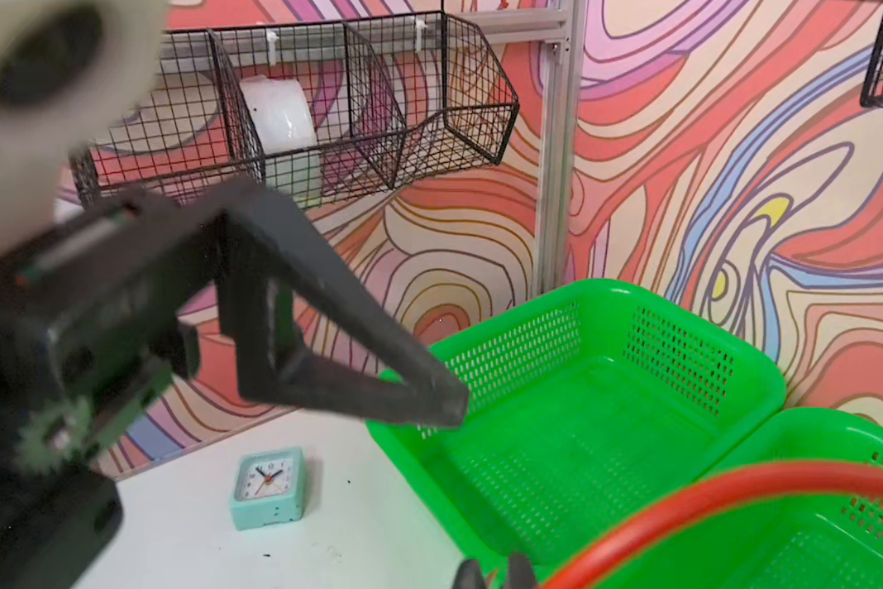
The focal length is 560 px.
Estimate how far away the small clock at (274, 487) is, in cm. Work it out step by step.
True size ~ 6.8 cm
Edge pixels: (232, 495), (306, 482)
Size in the image = sqrt((306 - 232)**2 + (495 - 482)**2) = 75 px
Distance = focal length * true size / size in the image = 560 * 6.8 / 75 = 50.8 cm
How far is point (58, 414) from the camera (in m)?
0.12
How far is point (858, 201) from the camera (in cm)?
50.1
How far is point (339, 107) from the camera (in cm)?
59.7
